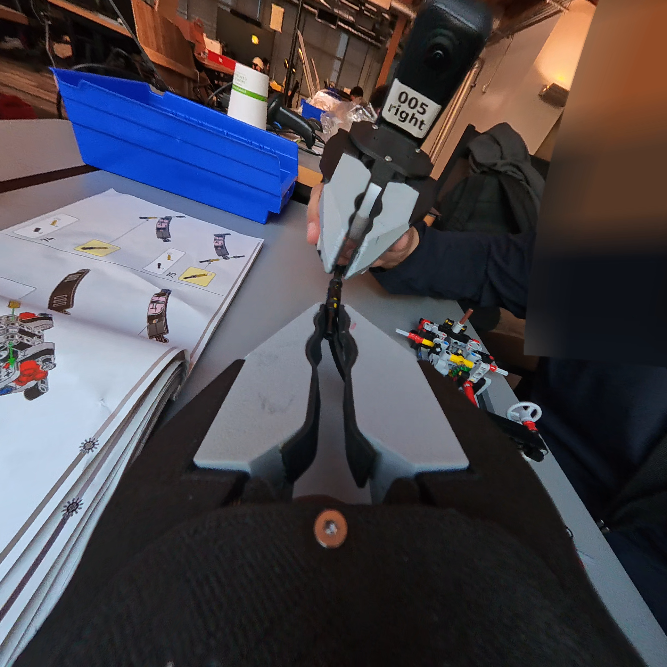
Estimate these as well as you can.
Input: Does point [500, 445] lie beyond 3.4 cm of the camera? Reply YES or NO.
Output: YES
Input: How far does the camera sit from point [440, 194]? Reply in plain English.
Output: Around 129.3 cm.
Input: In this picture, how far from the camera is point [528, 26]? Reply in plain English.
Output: Looks like 426.1 cm.
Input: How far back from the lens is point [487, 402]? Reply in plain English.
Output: Around 27.3 cm.
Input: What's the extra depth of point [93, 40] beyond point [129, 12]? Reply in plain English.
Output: Around 158.8 cm deeper.
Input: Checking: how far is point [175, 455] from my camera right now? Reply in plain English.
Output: It's about 6.6 cm away.
